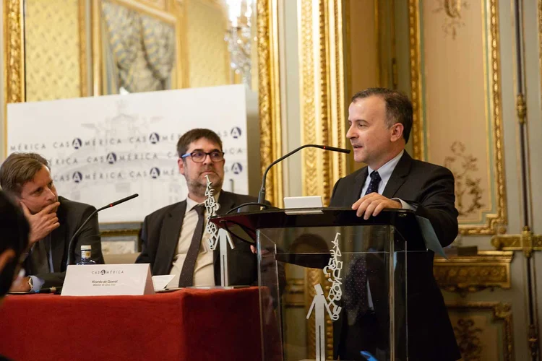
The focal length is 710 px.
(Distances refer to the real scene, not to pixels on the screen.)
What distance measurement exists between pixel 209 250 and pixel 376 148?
1072 millimetres

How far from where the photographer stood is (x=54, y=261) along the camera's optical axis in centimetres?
333

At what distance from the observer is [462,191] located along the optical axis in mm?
4461

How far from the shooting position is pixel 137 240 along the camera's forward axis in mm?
5016

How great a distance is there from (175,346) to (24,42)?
12.5ft

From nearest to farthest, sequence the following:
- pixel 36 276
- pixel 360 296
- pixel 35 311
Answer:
1. pixel 360 296
2. pixel 35 311
3. pixel 36 276

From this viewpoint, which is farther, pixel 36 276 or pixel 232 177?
pixel 232 177

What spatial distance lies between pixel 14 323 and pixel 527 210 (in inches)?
122

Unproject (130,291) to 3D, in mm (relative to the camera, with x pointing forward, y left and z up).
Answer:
(2273, 449, -354)

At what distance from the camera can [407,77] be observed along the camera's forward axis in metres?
4.62

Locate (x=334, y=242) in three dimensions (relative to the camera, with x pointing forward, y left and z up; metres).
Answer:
(1.96, -0.17, -0.17)

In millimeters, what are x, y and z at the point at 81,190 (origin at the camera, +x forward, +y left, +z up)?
(4785, 1276, -70)

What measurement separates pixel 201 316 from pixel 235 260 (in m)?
0.97

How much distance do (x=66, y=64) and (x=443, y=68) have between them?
3.25 m

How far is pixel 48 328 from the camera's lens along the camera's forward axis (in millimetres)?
2307

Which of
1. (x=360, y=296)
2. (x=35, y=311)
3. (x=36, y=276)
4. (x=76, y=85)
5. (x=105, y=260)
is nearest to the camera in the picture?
(x=360, y=296)

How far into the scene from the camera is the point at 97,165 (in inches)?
188

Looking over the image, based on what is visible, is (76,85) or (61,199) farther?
(76,85)

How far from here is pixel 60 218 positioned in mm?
3406

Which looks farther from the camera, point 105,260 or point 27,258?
point 105,260

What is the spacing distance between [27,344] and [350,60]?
101 inches

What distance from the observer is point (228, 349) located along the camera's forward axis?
7.77 ft

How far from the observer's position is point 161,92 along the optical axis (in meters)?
4.62
